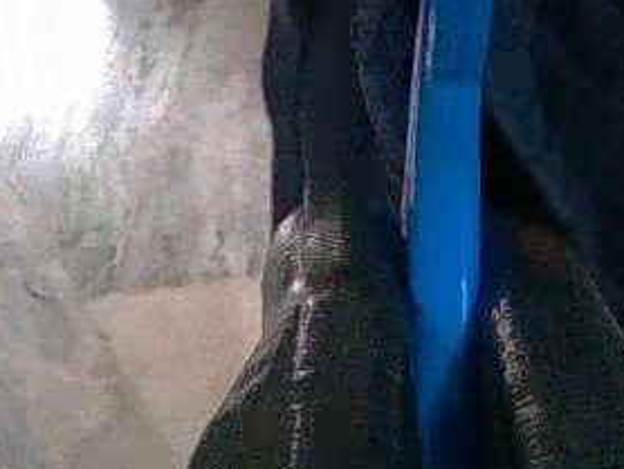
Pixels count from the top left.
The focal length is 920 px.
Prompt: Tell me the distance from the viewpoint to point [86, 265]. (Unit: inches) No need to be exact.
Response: roughly 51 inches

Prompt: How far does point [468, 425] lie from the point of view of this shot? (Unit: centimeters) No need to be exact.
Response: roughly 7 centimeters

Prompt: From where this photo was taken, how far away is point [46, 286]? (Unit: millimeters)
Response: roughly 1292 millimeters

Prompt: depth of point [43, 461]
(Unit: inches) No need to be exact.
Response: roughly 43 inches

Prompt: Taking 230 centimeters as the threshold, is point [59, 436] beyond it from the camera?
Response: no

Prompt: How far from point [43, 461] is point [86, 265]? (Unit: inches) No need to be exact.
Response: roughly 12 inches

